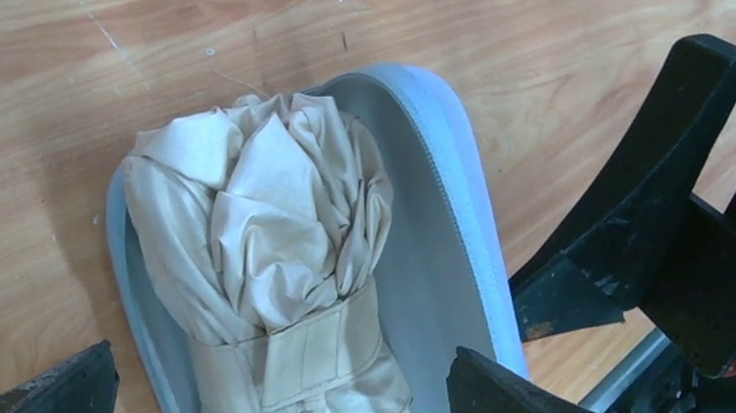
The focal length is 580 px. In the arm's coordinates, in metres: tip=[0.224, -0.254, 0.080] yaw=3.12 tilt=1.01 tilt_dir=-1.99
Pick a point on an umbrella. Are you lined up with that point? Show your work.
Umbrella: pixel (258, 185)
Spot straight below the gripper: (235, 350)
Gap right in the picture ~ 0.001 m
Gap up in the picture ~ 0.047 m
Picture right, in the arm's axes = (cos(yaw), sin(yaw)) = (cos(3.12), sin(3.12)) = (-1.000, 0.022)
Picture up, in the arm's axes = (-sin(yaw), cos(yaw)) = (-0.022, -1.000)
Move = gap right * picture right + gap up * picture up = 0.001 * (-1.000, 0.022) + 0.047 * (-0.022, -1.000) = (-0.002, -0.047) m
New position = tip + move = (0.224, -0.254) + (-0.002, -0.047) = (0.222, -0.301) m
Distance to move = sqrt((-0.002)**2 + (-0.047)**2) = 0.047 m
Lined up (within 0.02 m)? 0.047 >= 0.02, so no
